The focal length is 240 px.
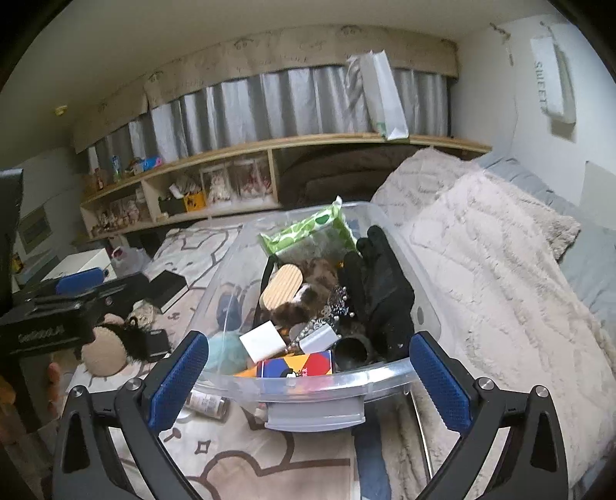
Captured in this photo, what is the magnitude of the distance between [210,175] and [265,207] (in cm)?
33.7

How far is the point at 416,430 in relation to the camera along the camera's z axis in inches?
9.69

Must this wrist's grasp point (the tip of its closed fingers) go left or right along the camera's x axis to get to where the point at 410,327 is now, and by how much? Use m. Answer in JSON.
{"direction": "right", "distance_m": 0.099}

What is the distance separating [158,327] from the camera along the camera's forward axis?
0.476m

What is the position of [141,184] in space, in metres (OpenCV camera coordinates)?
(-0.869, -0.410, 0.946)

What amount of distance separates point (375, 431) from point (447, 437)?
10.5cm

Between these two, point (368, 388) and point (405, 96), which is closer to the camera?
point (368, 388)

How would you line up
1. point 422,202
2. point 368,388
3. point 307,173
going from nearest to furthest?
point 368,388
point 422,202
point 307,173

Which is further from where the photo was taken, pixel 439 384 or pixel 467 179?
pixel 467 179

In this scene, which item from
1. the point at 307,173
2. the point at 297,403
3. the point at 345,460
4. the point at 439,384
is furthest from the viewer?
the point at 307,173

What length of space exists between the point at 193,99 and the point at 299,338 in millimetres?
1375

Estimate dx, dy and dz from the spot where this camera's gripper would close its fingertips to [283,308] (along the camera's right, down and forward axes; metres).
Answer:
(-0.037, 0.024, 0.190)

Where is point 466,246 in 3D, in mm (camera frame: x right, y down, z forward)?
(284, -32, 365)

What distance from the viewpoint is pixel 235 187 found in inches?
42.43

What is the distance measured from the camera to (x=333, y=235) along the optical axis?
415mm

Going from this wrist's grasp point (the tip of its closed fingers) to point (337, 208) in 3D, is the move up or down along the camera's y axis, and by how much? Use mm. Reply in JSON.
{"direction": "up", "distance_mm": 133}

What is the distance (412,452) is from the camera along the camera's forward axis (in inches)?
8.59

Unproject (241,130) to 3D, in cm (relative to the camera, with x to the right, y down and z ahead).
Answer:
(-37.4, -72.4, 110.2)

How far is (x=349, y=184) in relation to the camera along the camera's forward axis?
0.864m

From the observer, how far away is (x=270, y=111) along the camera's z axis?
3.449ft

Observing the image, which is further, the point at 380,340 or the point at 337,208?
the point at 337,208

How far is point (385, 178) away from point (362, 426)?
0.827 m

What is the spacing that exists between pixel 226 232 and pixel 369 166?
1.933ft

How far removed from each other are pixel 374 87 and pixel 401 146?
0.269m

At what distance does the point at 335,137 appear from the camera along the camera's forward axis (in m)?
0.845

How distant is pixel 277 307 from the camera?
1.166ft

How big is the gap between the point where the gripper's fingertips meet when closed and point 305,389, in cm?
6.4
